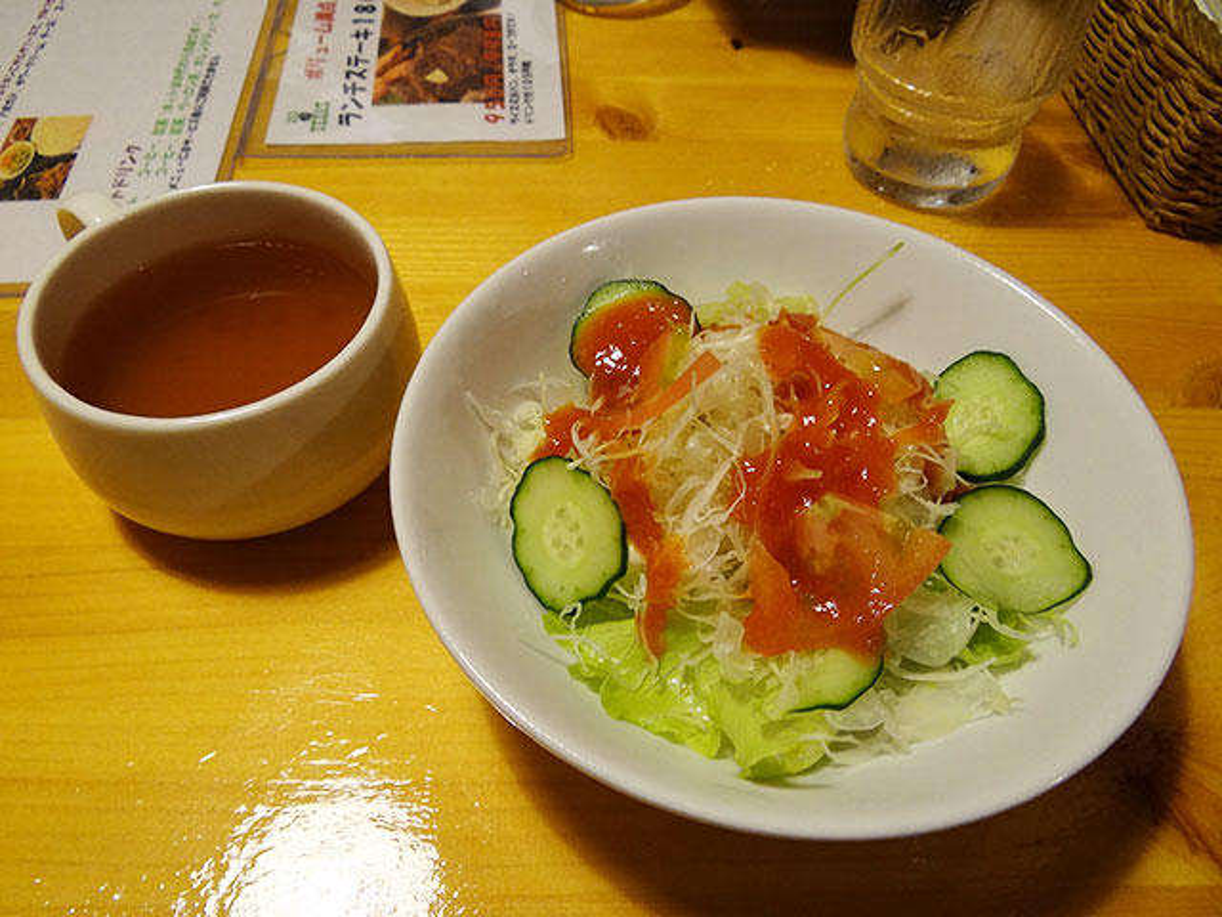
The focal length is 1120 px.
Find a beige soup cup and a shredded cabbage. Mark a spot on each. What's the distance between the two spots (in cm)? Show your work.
Beige soup cup: at (235, 442), depth ≈ 23.3 cm
Shredded cabbage: at (718, 595), depth ≈ 25.2 cm
Difference across the image ≈ 10.8 cm
Depth difference = 25.2 - 23.3 = 1.9 cm
Straight-line distance = sqrt(difference across the image^2 + depth difference^2) = sqrt(10.8^2 + 1.9^2) = 11.0 cm
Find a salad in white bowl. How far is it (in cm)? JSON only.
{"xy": [716, 520], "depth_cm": 25.5}
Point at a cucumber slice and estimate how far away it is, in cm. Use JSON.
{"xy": [566, 533], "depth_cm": 24.9}
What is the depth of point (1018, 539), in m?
0.25
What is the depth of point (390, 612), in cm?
27.0
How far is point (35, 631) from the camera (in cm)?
26.5
